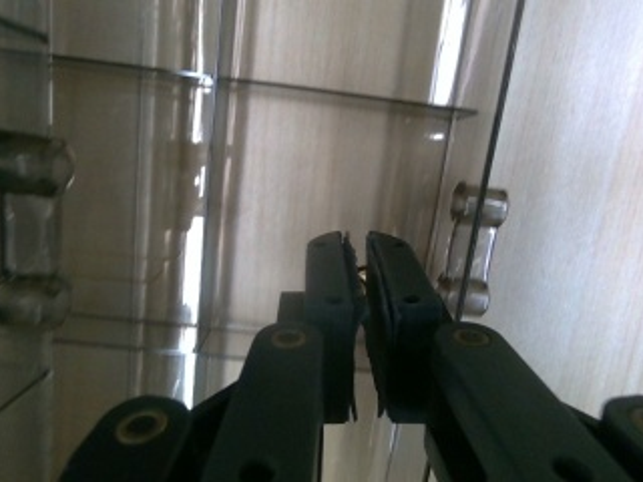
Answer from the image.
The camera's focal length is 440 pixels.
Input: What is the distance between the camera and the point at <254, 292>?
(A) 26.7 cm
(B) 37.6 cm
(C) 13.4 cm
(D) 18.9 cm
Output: C
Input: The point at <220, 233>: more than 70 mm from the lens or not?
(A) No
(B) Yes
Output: B
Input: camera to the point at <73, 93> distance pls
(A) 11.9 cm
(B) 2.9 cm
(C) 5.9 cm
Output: A
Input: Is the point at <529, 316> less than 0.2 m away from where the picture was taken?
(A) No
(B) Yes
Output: B
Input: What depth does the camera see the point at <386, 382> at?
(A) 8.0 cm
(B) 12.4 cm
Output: A
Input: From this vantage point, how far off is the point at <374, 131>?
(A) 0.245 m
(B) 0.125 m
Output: B
